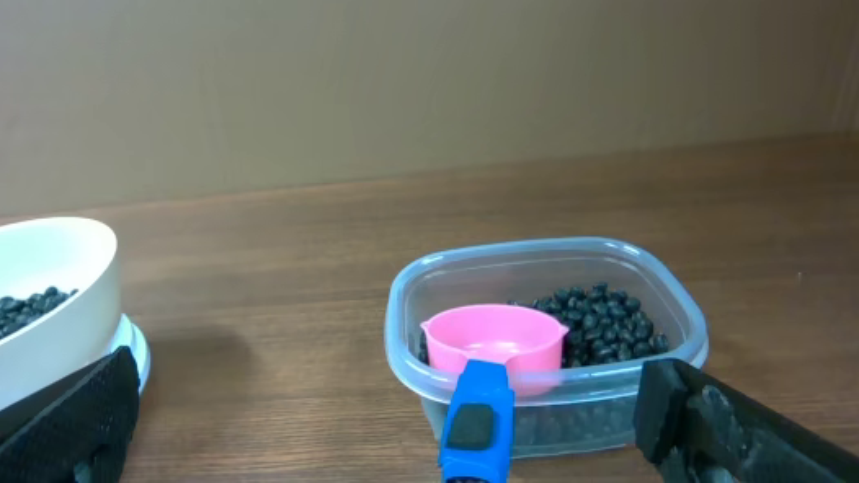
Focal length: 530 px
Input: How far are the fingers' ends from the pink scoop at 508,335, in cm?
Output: 23.1
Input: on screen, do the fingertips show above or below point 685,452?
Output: above
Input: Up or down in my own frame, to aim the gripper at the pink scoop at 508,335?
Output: down
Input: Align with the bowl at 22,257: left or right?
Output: left
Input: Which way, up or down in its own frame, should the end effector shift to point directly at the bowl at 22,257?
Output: down
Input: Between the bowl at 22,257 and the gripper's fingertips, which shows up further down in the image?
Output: the gripper's fingertips
